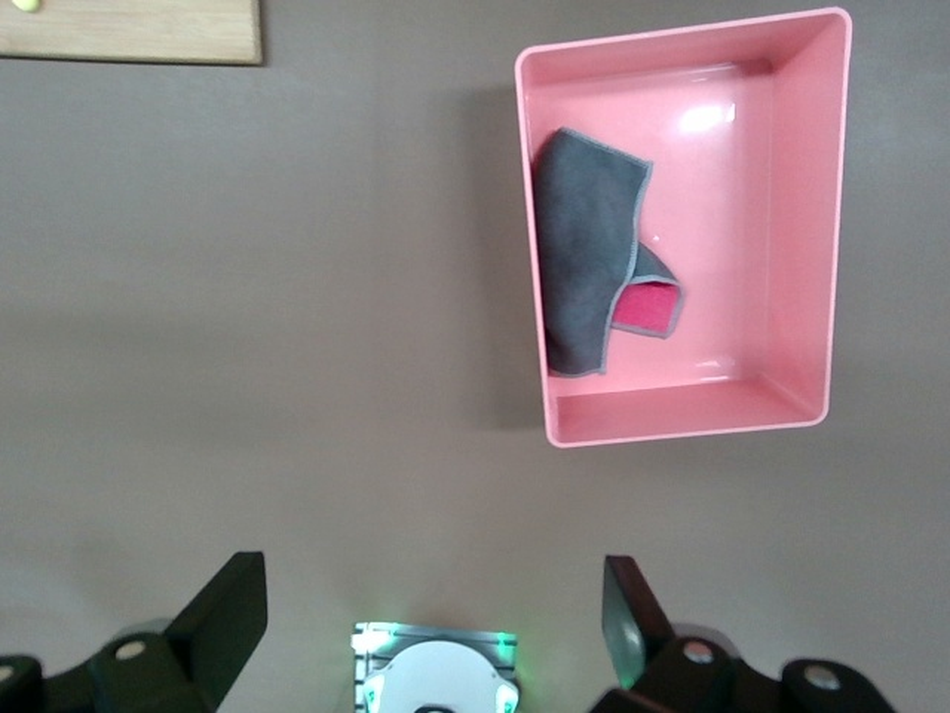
**Question:** what's the side-to-side gap from the fingers to the cloth at <581, 253>
(A) left: 10.8 cm (B) right: 10.8 cm
**Answer:** B

**Question:** can u tell if the bin at <831, 225> is left or right of gripper
(A) right (B) left
**Answer:** A

**Question:** Teleop check — nudging the hand 60 cm forward, would it still be short of the bin at <831, 225>?
(A) Yes (B) No
**Answer:** B

**Question:** How far in front of the end effector tip, along its axis, is the cloth at <581, 253>?
(A) 65.9 cm (B) 37.8 cm
**Answer:** B

